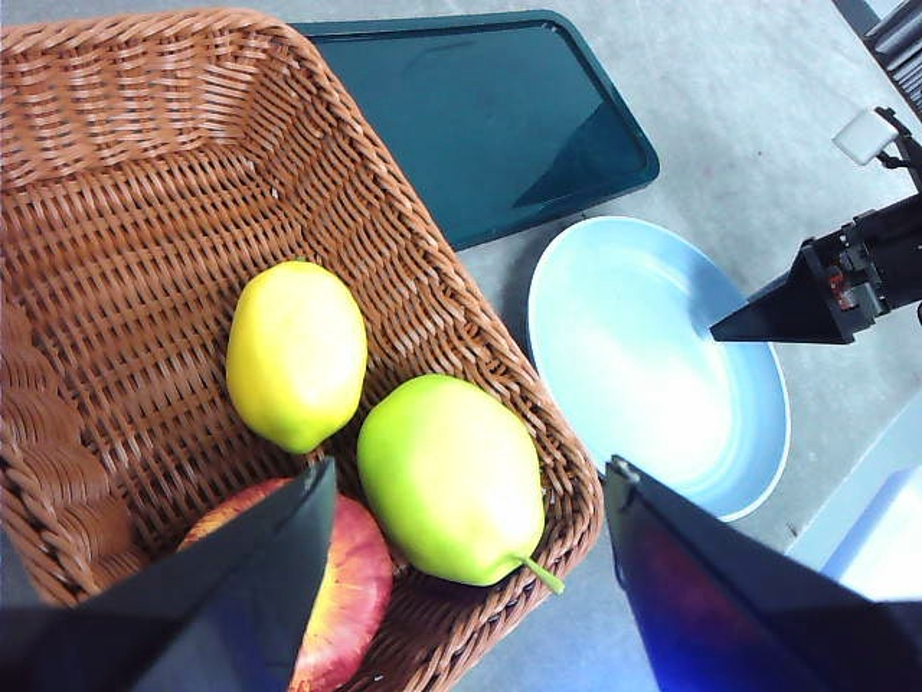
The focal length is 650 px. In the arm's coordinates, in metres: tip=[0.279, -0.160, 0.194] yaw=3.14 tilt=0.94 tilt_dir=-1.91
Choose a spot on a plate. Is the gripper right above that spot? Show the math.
Plate: at (657, 362)
Going straight down, the gripper lands at: (291, 617)
Gap right in the picture ≈ 0.217 m
Gap up in the picture ≈ 0.165 m
Picture right, in the arm's axes = (cos(yaw), sin(yaw)) = (cos(3.14), sin(3.14)) = (-1.000, 0.002)
Picture up, in the arm's axes = (-sin(yaw), cos(yaw)) = (-0.002, -1.000)
Move = gap right × picture right + gap up × picture up = 0.217 × (-1.000, 0.002) + 0.165 × (-0.002, -1.000) = (-0.217, -0.165) m
New position = tip + move = (0.279, -0.160) + (-0.217, -0.165) = (0.062, -0.325) m
Distance to move = √((-0.217)² + (-0.165)²) = 0.273 m
Lined up (within 0.02 m)? 0.273 ≥ 0.02, so no
